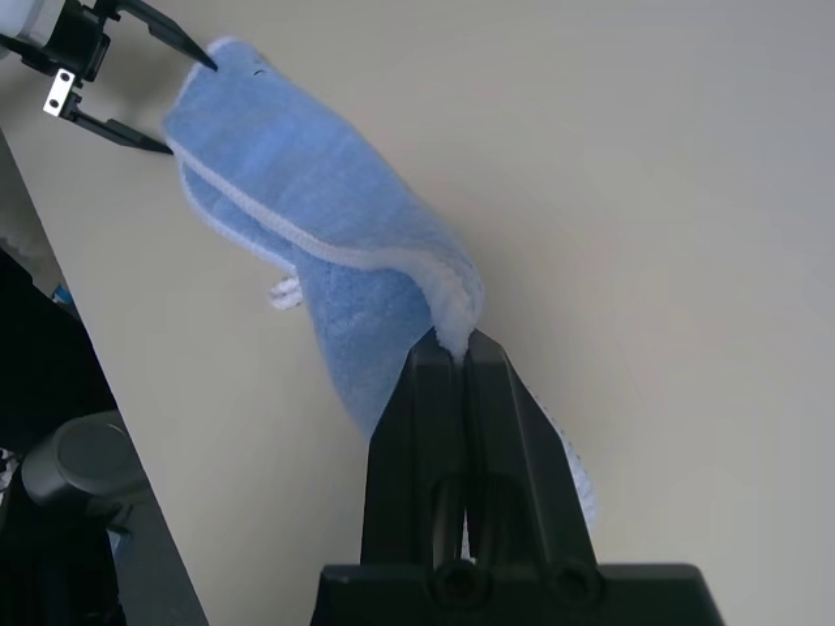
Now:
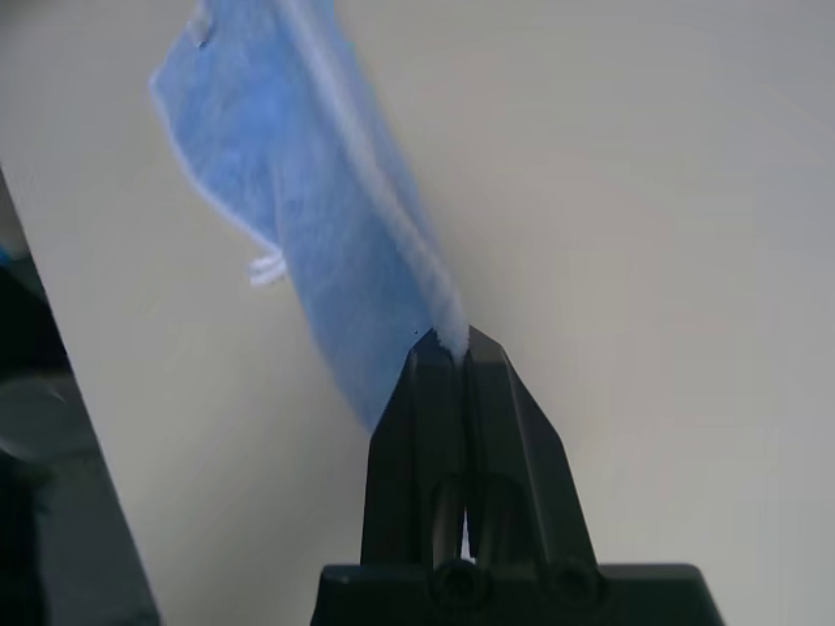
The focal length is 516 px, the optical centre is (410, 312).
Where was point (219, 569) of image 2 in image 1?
[263, 593]
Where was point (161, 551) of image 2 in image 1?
[207, 578]
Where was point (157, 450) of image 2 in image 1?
[196, 480]
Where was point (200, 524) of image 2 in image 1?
[242, 550]
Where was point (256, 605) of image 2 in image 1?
out of view
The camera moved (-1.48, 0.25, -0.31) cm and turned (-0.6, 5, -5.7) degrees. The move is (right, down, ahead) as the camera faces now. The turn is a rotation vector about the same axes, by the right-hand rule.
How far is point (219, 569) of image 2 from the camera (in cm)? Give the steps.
Match in image 1: (263, 593)
Lens distortion: small
With the camera's turn undone = (263, 593) rotated by (0.6, -5, 5.7) degrees = (186, 576)
Parallax in x = 186 - 219 = -33 px
Pixels from centre = 186 - 410 = -224 px
Depth = (focal length * move right - pixels from centre * move ahead) / parallax = (516 * (-1.48) - (-224) * (-0.31)) / (-33) = (-763.68 - 69.44) / (-33) = -833.12 / (-33) = 25.2 cm
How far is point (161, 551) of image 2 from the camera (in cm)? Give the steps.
Match in image 1: (207, 578)
Lens distortion: small
With the camera's turn undone = (207, 578) rotated by (0.6, -5, 5.7) degrees = (128, 558)
Parallax in x = 128 - 161 = -33 px
Pixels from centre = 128 - 410 = -282 px
Depth = (focal length * move right - pixels from centre * move ahead) / parallax = (516 * (-1.48) - (-282) * (-0.31)) / (-33) = (-763.68 - 87.42) / (-33) = -851.1 / (-33) = 25.8 cm
